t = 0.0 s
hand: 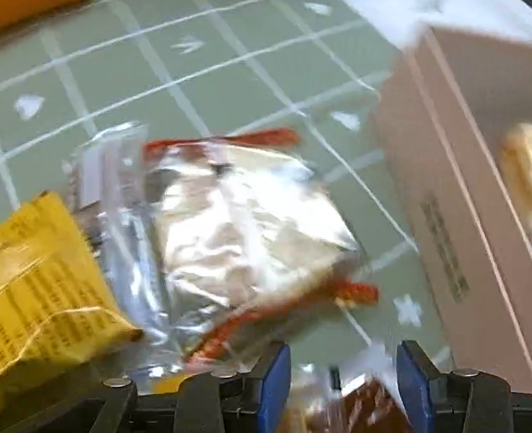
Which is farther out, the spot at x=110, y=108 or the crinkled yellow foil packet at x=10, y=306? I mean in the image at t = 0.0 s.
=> the spot at x=110, y=108
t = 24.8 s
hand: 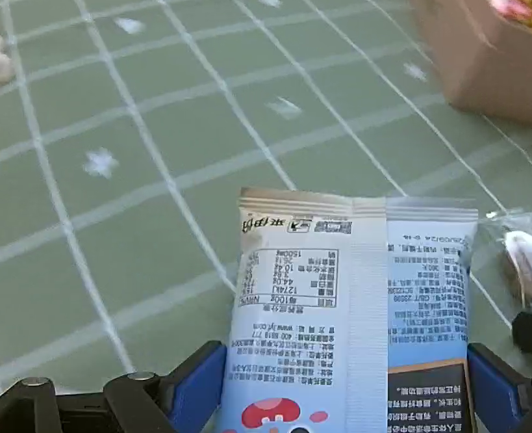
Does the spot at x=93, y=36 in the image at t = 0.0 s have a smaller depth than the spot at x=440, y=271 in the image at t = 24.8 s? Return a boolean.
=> false
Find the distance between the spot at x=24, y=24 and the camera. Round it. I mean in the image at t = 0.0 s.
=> 27 cm
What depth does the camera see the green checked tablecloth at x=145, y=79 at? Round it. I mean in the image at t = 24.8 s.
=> 25 cm
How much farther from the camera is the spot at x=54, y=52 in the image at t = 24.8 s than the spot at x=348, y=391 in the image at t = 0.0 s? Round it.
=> 7 cm
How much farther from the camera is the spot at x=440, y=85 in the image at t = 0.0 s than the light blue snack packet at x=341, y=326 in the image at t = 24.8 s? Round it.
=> 6 cm
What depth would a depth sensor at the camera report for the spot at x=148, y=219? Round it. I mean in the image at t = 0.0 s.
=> 20 cm
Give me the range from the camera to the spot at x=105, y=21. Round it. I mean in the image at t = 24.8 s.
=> 27 cm
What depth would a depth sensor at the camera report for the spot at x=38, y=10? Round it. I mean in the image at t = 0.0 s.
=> 27 cm
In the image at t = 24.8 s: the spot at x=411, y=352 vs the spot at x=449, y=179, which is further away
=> the spot at x=449, y=179
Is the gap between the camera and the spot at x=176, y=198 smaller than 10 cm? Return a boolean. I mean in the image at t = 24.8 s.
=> false
